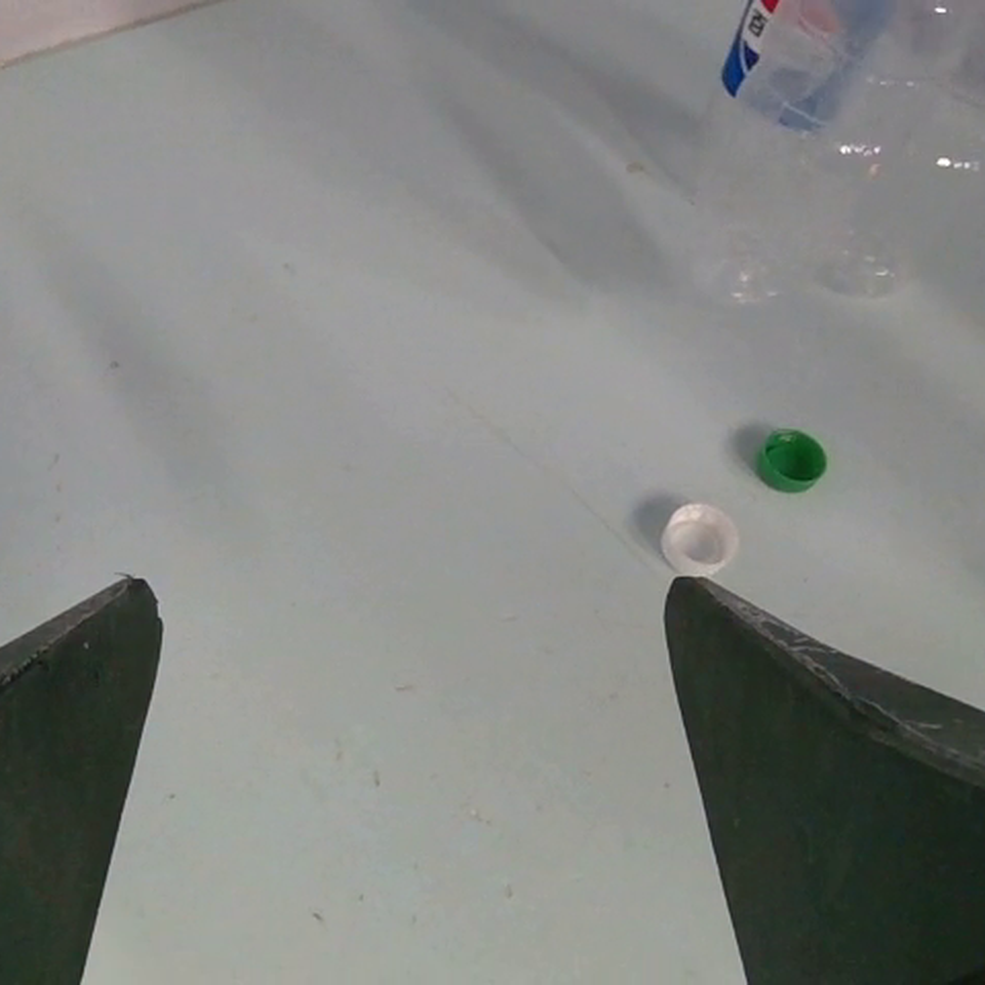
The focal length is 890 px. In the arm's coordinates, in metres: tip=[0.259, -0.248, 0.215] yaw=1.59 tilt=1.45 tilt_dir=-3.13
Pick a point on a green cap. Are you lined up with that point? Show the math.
Green cap: at (791, 462)
Spot straight below the gripper: (372, 842)
Error right in the picture ≈ 0.195 m
Error up in the picture ≈ 0.172 m
Picture right, in the arm's axes = (cos(yaw), sin(yaw)) = (cos(1.59), sin(1.59)) = (-0.019, 1.000)
Picture up, in the arm's axes = (-sin(yaw), cos(yaw)) = (-1.000, -0.019)
Move = error right * picture right + error up * picture up = 0.195 * (-0.019, 1.000) + 0.172 * (-1.000, -0.019) = (-0.176, 0.192) m
Target = tip + move = (0.259, -0.248) + (-0.176, 0.192) = (0.083, -0.056) m
Distance to move = sqrt((-0.176)^2 + 0.192^2) = 0.260 m
Lined up (within 0.02 m)? 0.260 >= 0.02, so no
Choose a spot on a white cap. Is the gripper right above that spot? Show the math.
White cap: at (698, 542)
Spot straight below the gripper: (372, 842)
Error right in the picture ≈ 0.142 m
Error up in the picture ≈ 0.127 m
Picture right, in the arm's axes = (cos(yaw), sin(yaw)) = (cos(1.59), sin(1.59)) = (-0.019, 1.000)
Picture up, in the arm's axes = (-sin(yaw), cos(yaw)) = (-1.000, -0.019)
Move = error right * picture right + error up * picture up = 0.142 * (-0.019, 1.000) + 0.127 * (-1.000, -0.019) = (-0.130, 0.140) m
Target = tip + move = (0.259, -0.248) + (-0.130, 0.140) = (0.129, -0.108) m
Distance to move = sqrt((-0.130)^2 + 0.140^2) = 0.191 m
Lined up (within 0.02 m)? 0.191 >= 0.02, so no
